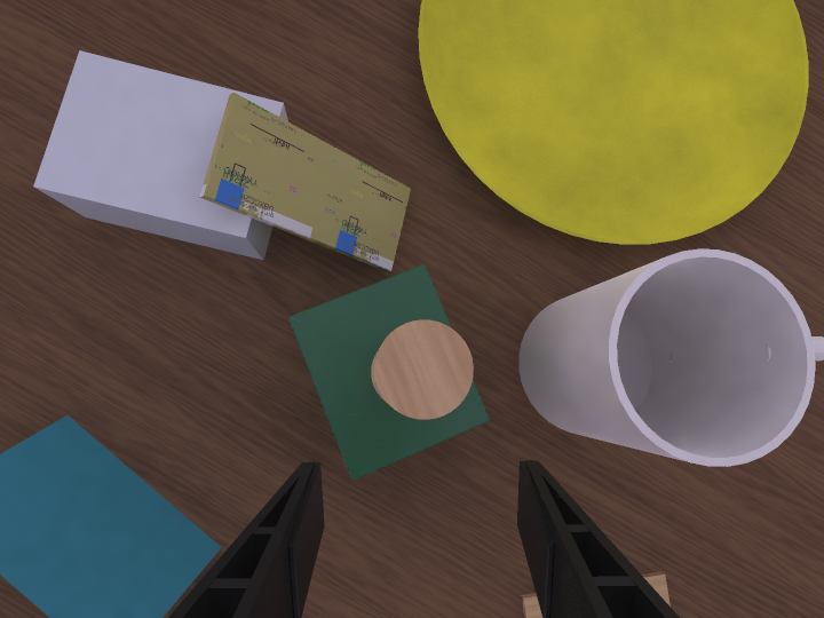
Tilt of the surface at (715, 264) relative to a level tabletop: 90°
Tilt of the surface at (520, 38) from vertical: 90°
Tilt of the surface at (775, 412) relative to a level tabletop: 90°
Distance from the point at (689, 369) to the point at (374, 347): 15.6 cm
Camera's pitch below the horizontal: 81°
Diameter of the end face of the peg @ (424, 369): 3.0 cm
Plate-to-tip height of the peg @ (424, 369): 6.0 cm
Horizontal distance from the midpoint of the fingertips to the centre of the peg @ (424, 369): 2.7 cm
